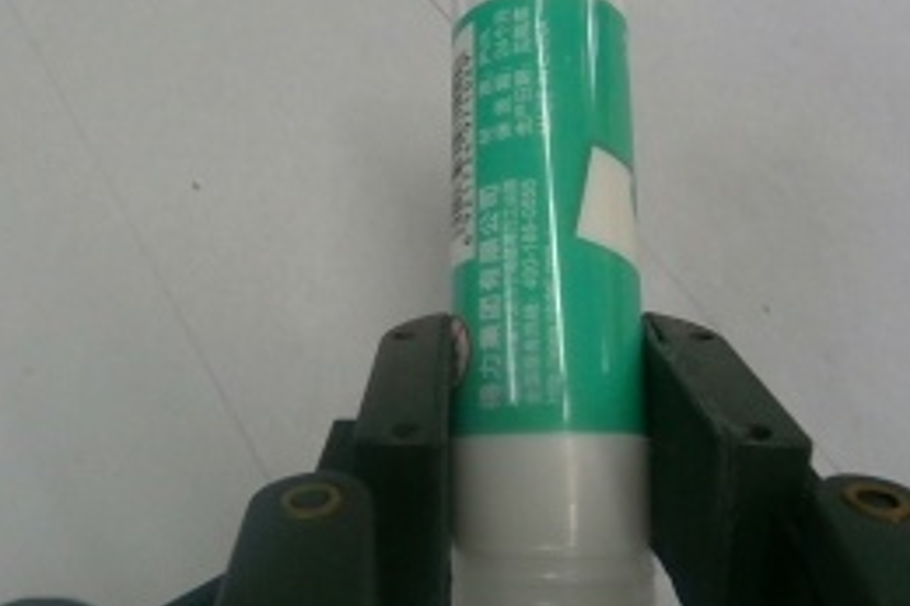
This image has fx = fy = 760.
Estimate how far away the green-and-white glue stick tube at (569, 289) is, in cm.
9.2
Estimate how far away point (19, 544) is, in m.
0.157
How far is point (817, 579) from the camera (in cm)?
6.7
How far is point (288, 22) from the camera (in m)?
0.197
